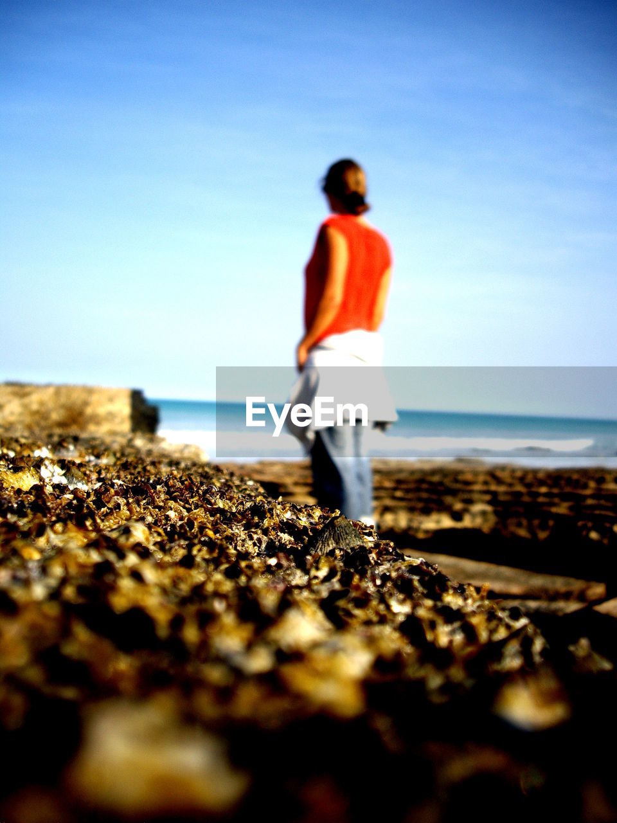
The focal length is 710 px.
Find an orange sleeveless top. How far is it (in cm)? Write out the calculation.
Pixel: (355, 275)
Edges: (321, 339), (365, 224)
Apparent size = √((365 - 321)² + (339 - 224)²) = 123 px
True size ≈ 53.5 cm
Distance = focal length · true size / apparent size = 710 · 53.5 / 123 = 308.8 cm
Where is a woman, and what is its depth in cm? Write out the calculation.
Pixel: (344, 337)
Edges: (342, 513), (347, 159)
Apparent size = √((347 - 342)² + (513 - 159)²) = 354 px
True size ≈ 150.7 cm
Distance = focal length · true size / apparent size = 710 · 150.7 / 354 = 302.3 cm
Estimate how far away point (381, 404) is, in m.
3.069
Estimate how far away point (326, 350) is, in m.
3.005
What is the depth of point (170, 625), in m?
1.323
